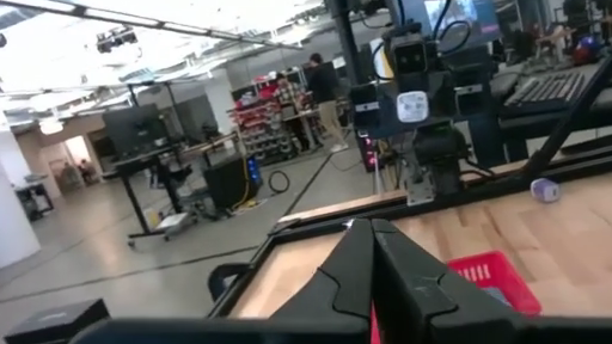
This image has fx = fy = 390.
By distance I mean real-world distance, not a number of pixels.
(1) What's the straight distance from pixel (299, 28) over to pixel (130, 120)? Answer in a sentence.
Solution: Between pixel (299, 28) and pixel (130, 120), the distance is 237.2 cm.
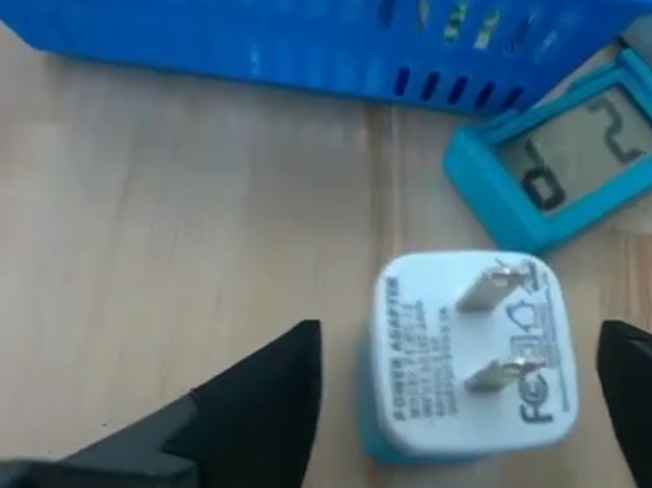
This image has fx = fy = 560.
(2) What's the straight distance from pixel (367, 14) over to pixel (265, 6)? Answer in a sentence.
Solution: Between pixel (367, 14) and pixel (265, 6), the distance is 2.1 cm.
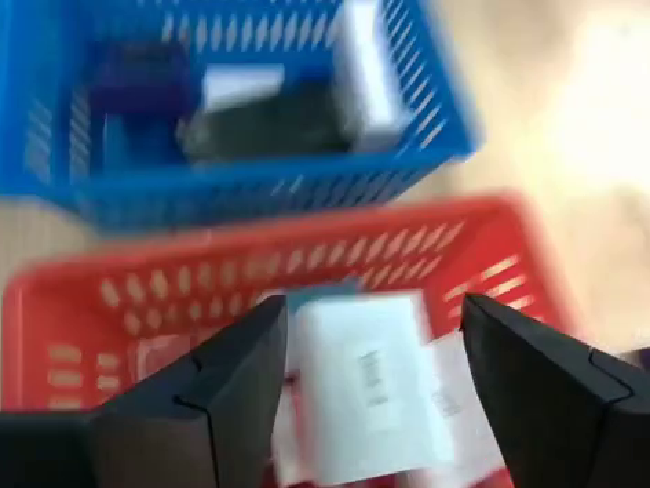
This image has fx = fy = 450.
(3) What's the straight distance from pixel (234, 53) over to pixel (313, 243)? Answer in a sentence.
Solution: Between pixel (234, 53) and pixel (313, 243), the distance is 12.4 cm.
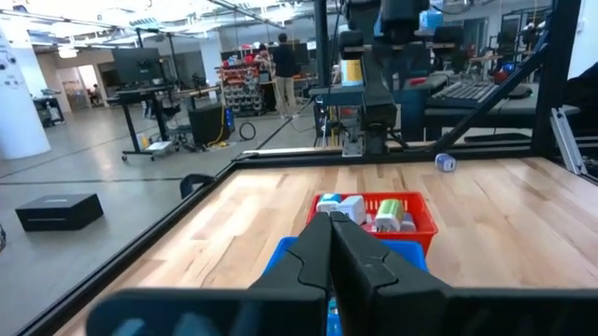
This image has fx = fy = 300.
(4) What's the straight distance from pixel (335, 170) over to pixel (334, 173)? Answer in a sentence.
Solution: Between pixel (335, 170) and pixel (334, 173), the distance is 2.0 cm.
